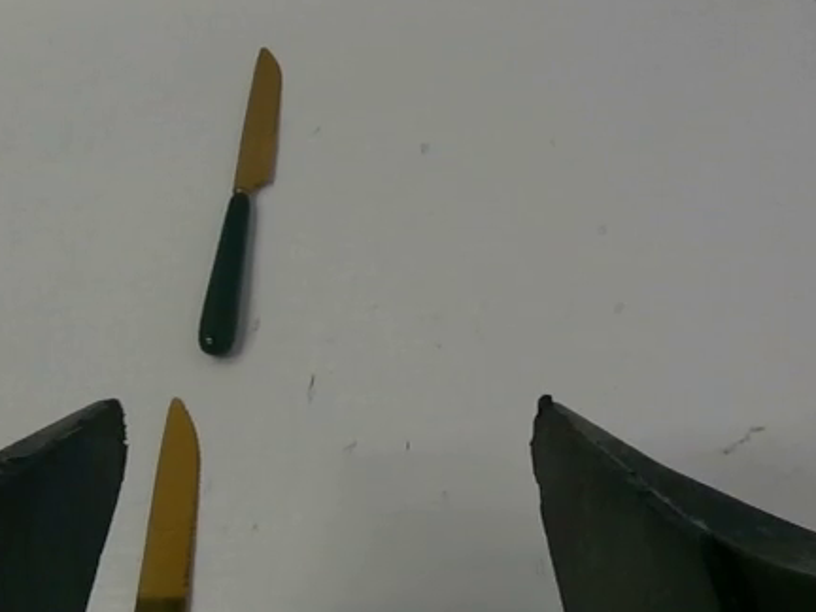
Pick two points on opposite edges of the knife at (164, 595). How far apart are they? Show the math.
True size ≈ 1.7 cm
Opposite edges: (137, 591), (188, 600)
Apparent size = sqrt((188 - 137)^2 + (600 - 591)^2) = 52 px
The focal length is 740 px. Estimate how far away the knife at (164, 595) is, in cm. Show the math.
Distance from the camera = focal length * true size / apparent size = 740 * 1.7 / 52 = 24.2 cm
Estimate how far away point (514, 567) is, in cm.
23.2
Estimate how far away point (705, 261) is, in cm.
29.1
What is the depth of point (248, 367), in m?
0.282
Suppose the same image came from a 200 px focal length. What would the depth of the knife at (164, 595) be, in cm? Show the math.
Distance from the camera = focal length * true size / apparent size = 200 * 1.7 / 52 = 6.5 cm
